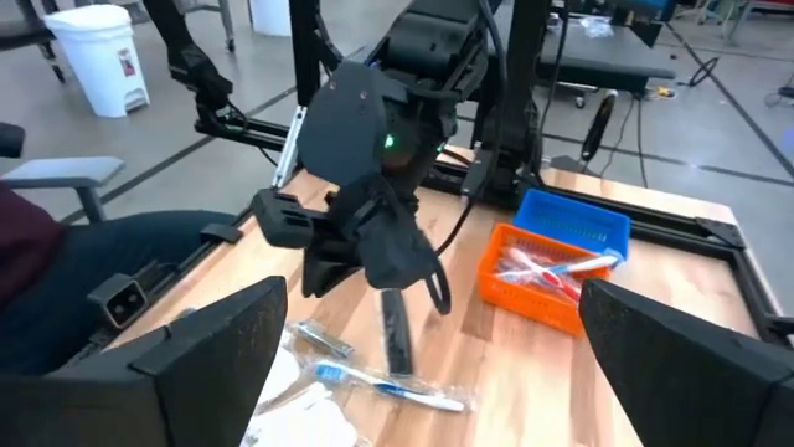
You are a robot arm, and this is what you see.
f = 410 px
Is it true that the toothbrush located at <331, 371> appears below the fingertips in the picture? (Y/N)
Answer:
Y.
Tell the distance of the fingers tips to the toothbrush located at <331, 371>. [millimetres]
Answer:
356 mm.
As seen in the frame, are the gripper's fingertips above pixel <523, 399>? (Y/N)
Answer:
Y.
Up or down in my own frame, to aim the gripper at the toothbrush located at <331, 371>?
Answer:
Down.
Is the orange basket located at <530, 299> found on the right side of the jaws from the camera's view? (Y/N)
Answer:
Y.
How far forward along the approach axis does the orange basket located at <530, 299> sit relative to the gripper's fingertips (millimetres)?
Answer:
328 mm.
